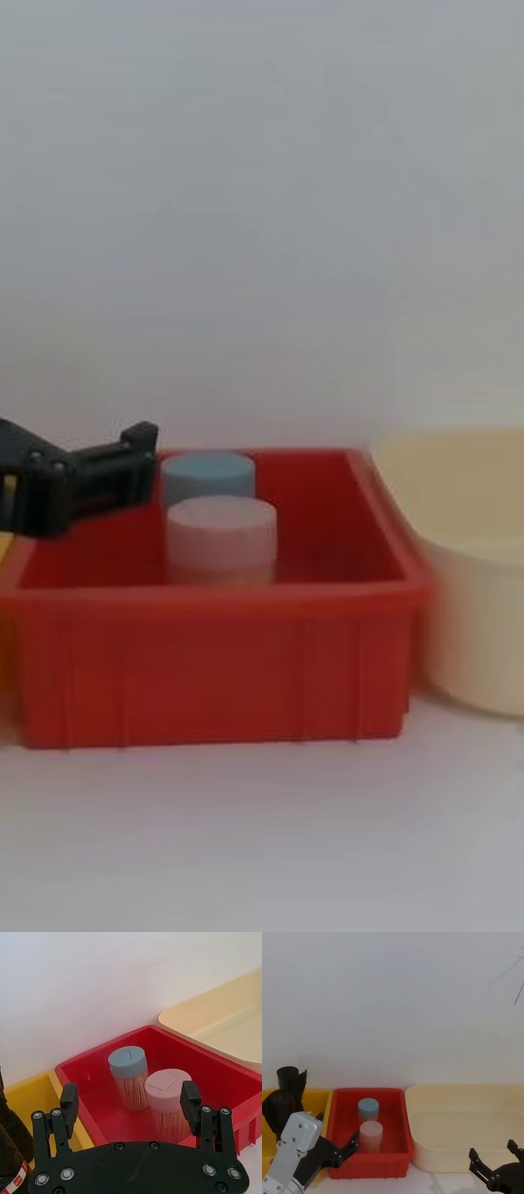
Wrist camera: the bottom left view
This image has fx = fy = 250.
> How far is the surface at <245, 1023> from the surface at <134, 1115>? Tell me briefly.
Just about 34.6 centimeters.
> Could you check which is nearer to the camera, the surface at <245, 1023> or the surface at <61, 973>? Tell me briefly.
Closer: the surface at <61, 973>
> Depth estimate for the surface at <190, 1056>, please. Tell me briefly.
Roughly 37.4 centimeters.
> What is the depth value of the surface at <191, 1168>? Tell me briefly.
That's 10.6 centimeters.
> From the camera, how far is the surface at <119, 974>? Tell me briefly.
About 41.5 centimeters.
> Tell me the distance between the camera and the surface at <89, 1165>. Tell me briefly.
Looks like 10.6 centimeters.
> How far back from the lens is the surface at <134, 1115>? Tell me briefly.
I'd say 36.7 centimeters.
